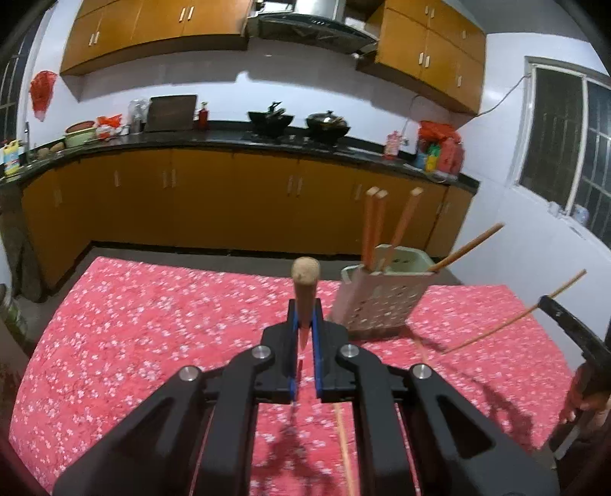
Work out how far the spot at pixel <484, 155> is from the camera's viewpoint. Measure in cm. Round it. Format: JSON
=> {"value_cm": 148}
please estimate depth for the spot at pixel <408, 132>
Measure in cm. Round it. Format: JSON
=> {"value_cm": 184}
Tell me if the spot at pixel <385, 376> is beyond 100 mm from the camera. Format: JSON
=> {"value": false}
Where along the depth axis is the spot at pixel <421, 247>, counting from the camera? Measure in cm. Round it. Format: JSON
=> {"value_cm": 183}
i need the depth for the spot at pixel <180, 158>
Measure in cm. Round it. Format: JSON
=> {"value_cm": 115}
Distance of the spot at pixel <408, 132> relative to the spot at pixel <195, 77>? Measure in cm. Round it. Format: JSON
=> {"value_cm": 191}
